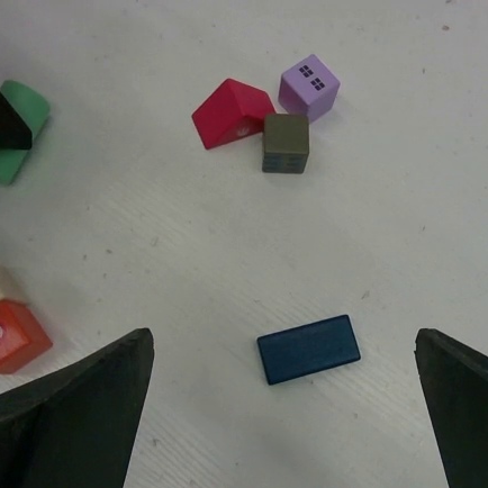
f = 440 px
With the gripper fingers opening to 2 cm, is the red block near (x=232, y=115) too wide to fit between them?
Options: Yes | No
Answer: Yes
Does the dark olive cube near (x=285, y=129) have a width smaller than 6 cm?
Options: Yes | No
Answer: Yes
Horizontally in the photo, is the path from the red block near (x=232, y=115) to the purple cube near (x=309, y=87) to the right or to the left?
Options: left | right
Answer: right
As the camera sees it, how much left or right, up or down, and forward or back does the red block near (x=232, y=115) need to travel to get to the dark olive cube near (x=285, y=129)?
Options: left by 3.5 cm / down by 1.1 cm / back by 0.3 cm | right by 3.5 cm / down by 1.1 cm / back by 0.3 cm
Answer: right by 3.5 cm / down by 1.1 cm / back by 0.3 cm
